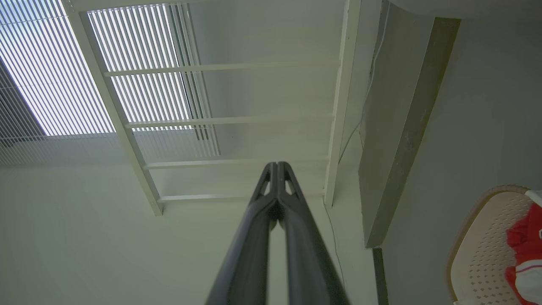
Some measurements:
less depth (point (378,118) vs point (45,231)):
Point (378,118).
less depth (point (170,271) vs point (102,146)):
Point (170,271).
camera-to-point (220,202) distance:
1041 millimeters.
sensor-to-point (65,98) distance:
1022 millimeters.
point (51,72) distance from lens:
951 millimeters.
